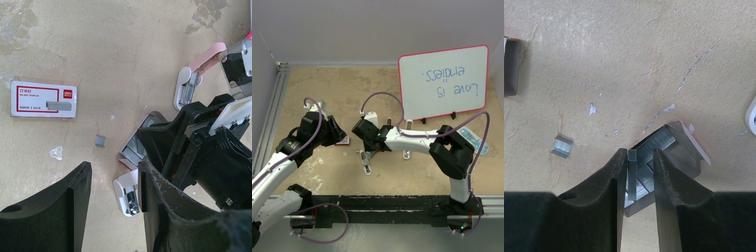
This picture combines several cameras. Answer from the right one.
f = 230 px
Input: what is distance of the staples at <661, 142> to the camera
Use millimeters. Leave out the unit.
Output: 150
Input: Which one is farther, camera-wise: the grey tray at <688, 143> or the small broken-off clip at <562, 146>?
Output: small broken-off clip
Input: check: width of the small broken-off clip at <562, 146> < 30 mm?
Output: yes
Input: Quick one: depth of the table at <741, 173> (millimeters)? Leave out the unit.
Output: 170
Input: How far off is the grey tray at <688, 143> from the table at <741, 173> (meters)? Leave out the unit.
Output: 0.055
